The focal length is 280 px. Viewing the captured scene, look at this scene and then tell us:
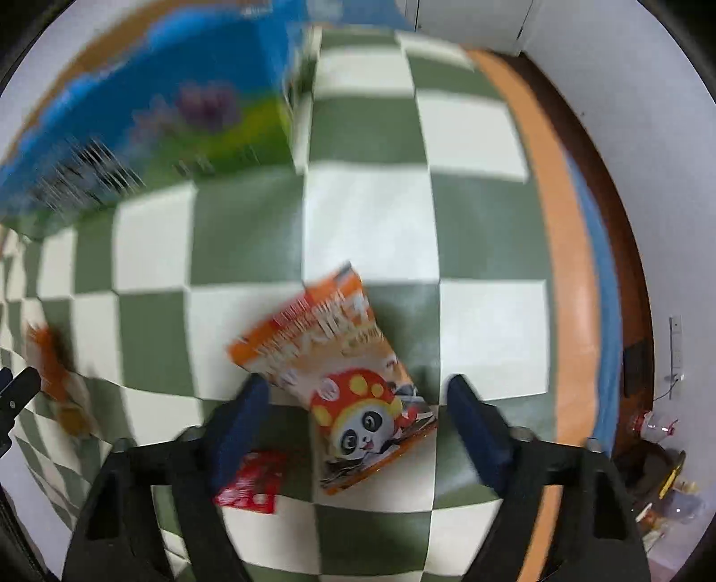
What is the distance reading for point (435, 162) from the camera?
176 millimetres

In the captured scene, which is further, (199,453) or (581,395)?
(581,395)

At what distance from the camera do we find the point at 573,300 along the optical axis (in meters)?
0.160

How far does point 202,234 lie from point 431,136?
0.188m

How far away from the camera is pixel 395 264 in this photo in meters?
0.171

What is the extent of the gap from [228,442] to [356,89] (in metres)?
0.252

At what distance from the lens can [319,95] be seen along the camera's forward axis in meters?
0.179

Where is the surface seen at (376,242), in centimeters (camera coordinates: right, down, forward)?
(1.4, -3.9, 17.2)

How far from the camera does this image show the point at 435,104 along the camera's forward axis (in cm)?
18.0

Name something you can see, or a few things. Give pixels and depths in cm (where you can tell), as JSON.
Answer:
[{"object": "panda snack packet", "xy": [344, 389]}, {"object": "small red packet", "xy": [250, 485]}, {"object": "checked cloth", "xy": [367, 215], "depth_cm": 17.4}]

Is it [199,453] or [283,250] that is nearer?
[199,453]

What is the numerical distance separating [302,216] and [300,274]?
39 millimetres

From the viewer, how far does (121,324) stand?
0.169m

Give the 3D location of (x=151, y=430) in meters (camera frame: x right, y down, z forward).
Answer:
(-0.165, 0.102, 0.161)

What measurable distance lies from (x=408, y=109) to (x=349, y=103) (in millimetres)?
48

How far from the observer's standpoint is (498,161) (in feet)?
0.567

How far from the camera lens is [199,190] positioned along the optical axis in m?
0.176
